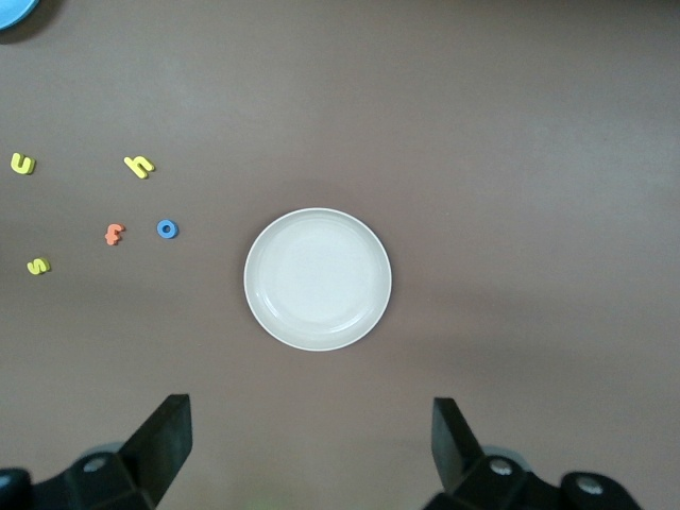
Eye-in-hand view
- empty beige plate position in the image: <317, 279>
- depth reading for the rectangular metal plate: Not in this picture.
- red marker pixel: Not visible.
